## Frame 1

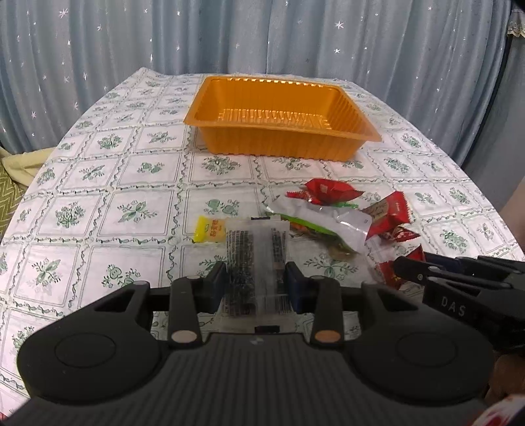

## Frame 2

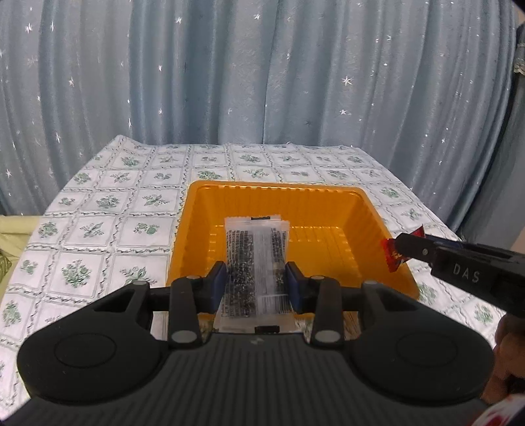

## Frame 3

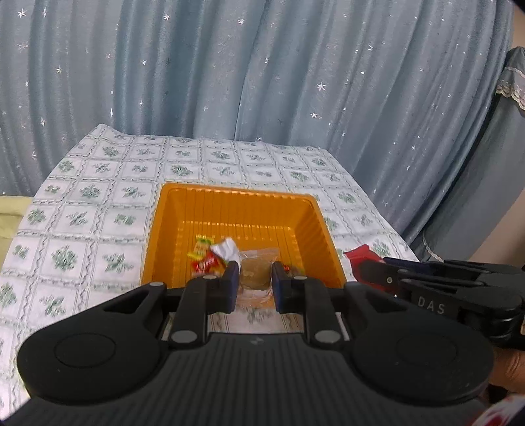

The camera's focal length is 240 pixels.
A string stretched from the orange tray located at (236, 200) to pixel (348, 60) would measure 58.9 cm.
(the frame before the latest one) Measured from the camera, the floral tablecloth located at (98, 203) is 39.0 cm away.
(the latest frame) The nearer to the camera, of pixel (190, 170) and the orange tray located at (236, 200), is the orange tray located at (236, 200).
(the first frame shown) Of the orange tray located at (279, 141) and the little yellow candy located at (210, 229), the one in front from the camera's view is the little yellow candy.
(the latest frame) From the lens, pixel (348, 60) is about 62.6 cm away.
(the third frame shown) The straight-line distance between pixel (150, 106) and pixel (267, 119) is 38.0 cm.
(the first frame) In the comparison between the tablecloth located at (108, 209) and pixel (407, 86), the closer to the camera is the tablecloth located at (108, 209).
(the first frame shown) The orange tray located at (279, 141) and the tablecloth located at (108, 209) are 23.6 cm apart.
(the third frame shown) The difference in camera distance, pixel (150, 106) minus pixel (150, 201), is 20.9 cm.
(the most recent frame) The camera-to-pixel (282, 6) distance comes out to 49.8 cm.
